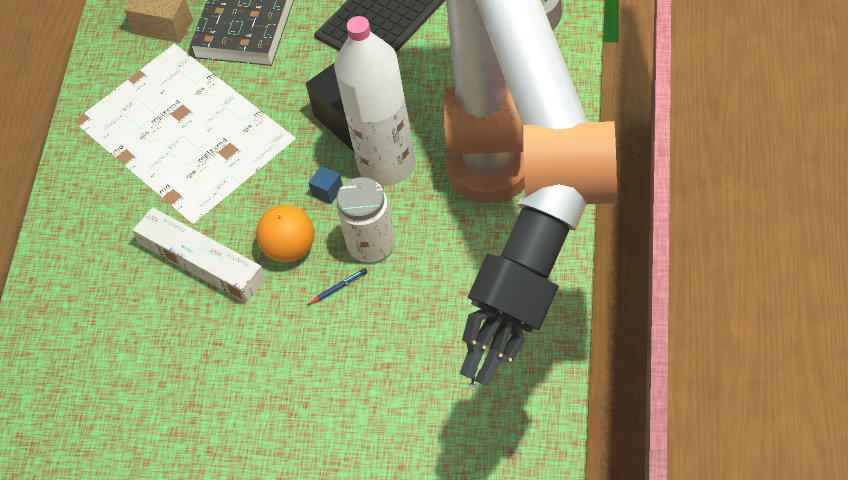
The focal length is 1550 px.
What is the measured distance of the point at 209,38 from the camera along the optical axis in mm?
2464

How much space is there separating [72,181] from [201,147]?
204mm

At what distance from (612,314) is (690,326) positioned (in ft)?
0.470

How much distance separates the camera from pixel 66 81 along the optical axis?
248.8cm

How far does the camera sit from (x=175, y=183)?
2.350 metres

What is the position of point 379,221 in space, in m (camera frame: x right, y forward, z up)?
(-0.062, 2.157, 0.026)

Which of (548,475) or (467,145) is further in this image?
(467,145)

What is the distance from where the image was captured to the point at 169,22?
8.097 ft

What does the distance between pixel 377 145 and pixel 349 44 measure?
18.6 cm

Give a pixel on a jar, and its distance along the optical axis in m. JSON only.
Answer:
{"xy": [365, 219], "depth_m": 2.142}

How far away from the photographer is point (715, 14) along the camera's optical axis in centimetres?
322.3

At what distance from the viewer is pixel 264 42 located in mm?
2447

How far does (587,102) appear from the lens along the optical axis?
2.354 m

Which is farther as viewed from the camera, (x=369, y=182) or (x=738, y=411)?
(x=738, y=411)

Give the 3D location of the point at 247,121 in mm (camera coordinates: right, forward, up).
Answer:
(-274, 2402, 184)

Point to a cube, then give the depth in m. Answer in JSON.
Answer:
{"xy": [325, 184], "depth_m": 2.277}

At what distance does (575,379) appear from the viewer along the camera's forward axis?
2094mm

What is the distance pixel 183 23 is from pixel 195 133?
214mm

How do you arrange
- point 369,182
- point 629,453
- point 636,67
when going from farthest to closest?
point 636,67 > point 629,453 > point 369,182
